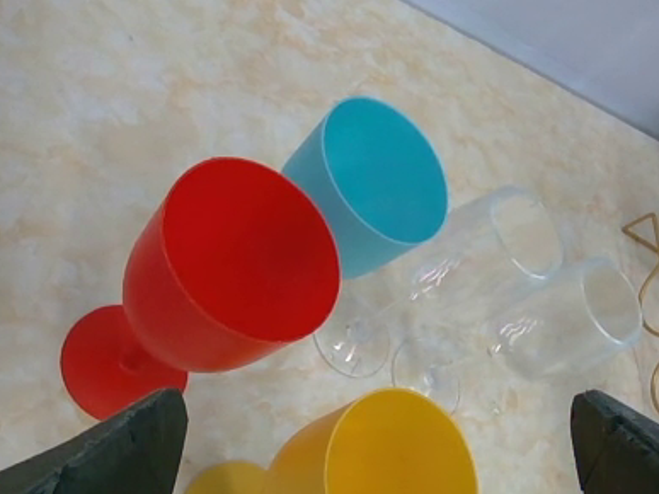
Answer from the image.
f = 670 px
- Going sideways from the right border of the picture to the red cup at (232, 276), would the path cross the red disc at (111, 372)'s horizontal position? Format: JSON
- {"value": "no"}
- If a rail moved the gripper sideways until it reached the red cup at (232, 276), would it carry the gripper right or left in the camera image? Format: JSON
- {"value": "left"}
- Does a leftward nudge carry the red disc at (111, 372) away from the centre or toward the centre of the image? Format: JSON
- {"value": "away from the centre"}
